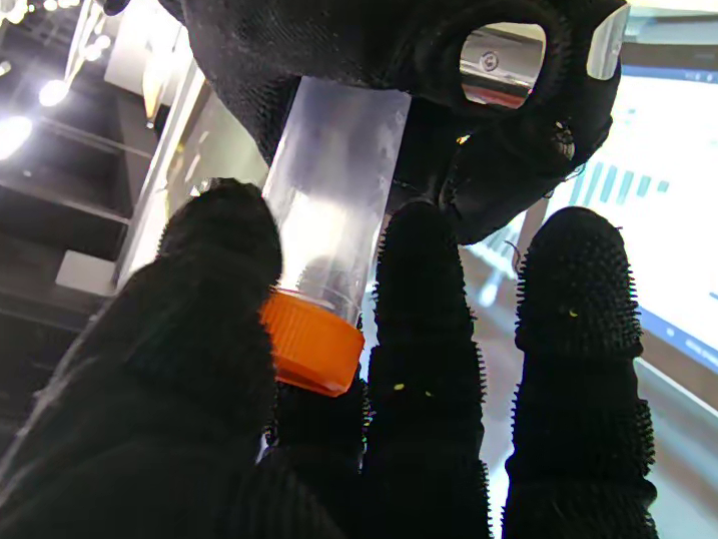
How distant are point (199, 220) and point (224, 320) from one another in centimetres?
2.6

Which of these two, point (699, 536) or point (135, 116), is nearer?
point (699, 536)

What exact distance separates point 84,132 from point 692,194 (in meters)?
4.440

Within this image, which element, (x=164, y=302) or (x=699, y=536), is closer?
(x=164, y=302)

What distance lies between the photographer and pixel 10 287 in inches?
142.31

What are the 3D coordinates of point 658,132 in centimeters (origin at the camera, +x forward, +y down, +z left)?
(75.0, -17.2, -37.5)

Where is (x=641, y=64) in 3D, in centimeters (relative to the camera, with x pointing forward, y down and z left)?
(80.4, -27.7, -37.9)

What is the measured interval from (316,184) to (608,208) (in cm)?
71.8

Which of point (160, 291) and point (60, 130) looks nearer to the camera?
point (160, 291)

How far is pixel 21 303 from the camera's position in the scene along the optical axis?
3.507 m

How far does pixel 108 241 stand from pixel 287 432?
4.568 meters

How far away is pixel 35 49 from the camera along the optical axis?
4.016 meters

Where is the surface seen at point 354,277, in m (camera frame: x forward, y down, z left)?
(0.135, 0.002, 0.001)

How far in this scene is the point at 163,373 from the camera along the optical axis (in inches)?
2.65

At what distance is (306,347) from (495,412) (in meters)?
0.698

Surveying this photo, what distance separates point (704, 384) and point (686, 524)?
14.2 centimetres

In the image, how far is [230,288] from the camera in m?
0.081

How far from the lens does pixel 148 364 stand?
67 mm

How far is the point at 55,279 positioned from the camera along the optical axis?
12.857 ft

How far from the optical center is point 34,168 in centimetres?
409.9

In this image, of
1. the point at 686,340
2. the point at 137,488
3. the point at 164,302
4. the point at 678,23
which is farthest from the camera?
the point at 678,23

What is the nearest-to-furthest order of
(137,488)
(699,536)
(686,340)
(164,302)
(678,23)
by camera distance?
(137,488) < (164,302) < (699,536) < (686,340) < (678,23)

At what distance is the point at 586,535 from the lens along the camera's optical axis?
0.327 ft
